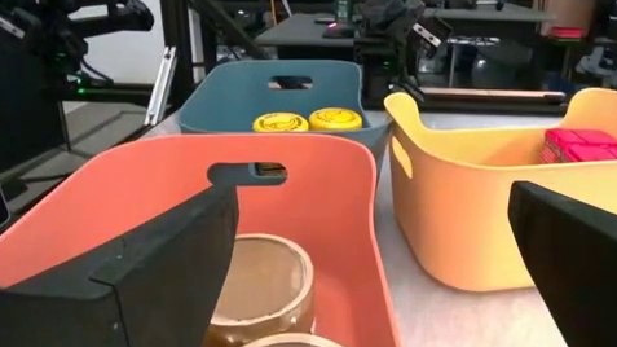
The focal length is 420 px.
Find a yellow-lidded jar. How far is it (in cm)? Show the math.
Pixel: (329, 118)
Edges: (309, 119), (361, 119)
Apparent size = 361 - 309 = 52 px
Physical size ≈ 4.8 cm
Depth = focal length · physical size / apparent size = 420 · 4.8 / 52 = 38.8 cm
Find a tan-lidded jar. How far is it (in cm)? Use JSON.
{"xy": [267, 298], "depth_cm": 18.0}
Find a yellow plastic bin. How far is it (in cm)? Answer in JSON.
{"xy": [455, 166], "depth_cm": 27.5}
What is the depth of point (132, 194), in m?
0.30
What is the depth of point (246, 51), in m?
0.78
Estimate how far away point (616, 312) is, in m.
0.07
